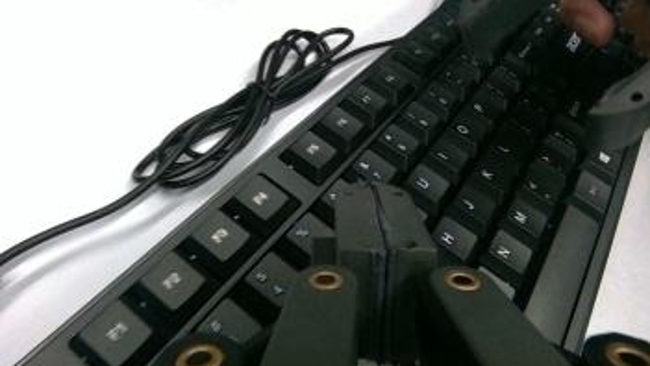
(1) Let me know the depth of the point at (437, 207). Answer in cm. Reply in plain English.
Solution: From where the picture was taken, the point at (437, 207) is about 14.9cm away.
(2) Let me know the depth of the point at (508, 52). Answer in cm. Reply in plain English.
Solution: From where the picture was taken, the point at (508, 52) is about 21.4cm away.
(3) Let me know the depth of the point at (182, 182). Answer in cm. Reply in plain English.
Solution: From where the picture was taken, the point at (182, 182) is about 15.3cm away.
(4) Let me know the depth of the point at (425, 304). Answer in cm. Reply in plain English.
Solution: From where the picture was taken, the point at (425, 304) is about 6.7cm away.
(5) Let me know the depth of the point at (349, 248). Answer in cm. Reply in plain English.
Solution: From where the picture was taken, the point at (349, 248) is about 7.3cm away.
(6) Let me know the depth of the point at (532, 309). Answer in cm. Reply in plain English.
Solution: From where the picture was taken, the point at (532, 309) is about 13.1cm away.
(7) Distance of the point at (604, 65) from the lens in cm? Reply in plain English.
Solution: From where the picture was taken, the point at (604, 65) is about 22.9cm away.
